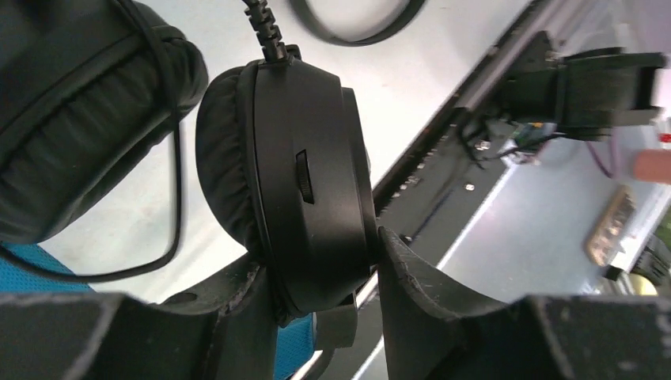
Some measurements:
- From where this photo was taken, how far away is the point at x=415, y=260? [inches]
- The depth is 4.0 inches.
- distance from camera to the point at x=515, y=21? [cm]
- Somewhere near 43.1 centimetres.
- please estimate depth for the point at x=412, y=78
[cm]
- Around 37.3 centimetres.
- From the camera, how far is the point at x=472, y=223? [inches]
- Its depth is about 17.9 inches.
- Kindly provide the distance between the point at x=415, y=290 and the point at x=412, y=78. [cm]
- ~33.6 centimetres
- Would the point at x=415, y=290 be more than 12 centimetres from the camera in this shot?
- No
